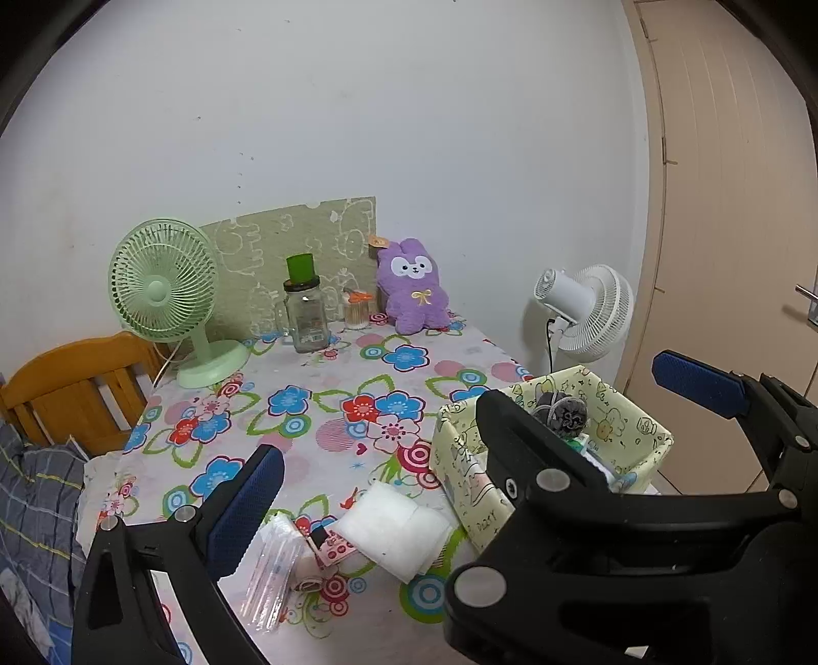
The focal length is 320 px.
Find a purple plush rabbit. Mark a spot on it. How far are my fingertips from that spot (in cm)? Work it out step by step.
Where the fingertips would meet: pixel (411, 440), depth ≈ 13.1 cm
Purple plush rabbit: pixel (414, 286), depth ≈ 64.9 cm
Ahead = object depth − fingertip depth = 64.9 − 13.1 = 51.8 cm
Right of the fingertips ≈ 0.4 cm
Down from the fingertips ≈ -18.4 cm
Distance = √(ahead² + right² + down²) = √(51.8² + 0.4² + (-18.4)²) = 55.0 cm
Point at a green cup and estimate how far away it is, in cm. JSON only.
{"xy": [300, 268], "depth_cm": 54.7}
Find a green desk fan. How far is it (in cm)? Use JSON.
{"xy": [168, 302], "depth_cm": 38.9}
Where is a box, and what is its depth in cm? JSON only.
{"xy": [460, 460], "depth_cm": 24.6}
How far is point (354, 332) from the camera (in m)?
0.69
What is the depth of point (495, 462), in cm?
7.8
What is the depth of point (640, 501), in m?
0.04
